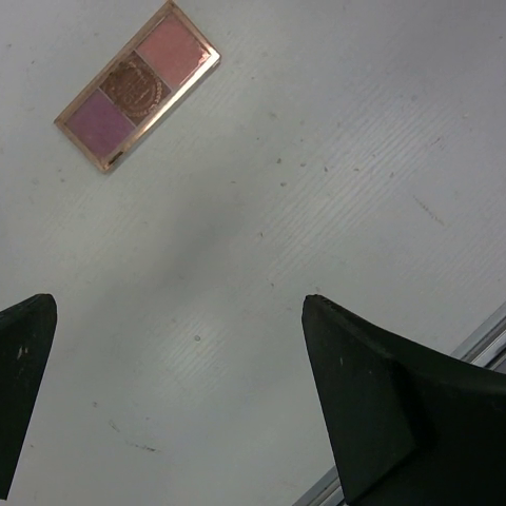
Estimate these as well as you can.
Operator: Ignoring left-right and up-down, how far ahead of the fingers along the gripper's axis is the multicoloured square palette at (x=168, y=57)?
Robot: ~7 in
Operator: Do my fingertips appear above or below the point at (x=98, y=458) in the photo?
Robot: above
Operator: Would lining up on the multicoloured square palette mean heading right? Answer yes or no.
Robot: no
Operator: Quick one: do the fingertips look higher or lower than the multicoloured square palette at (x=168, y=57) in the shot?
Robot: lower
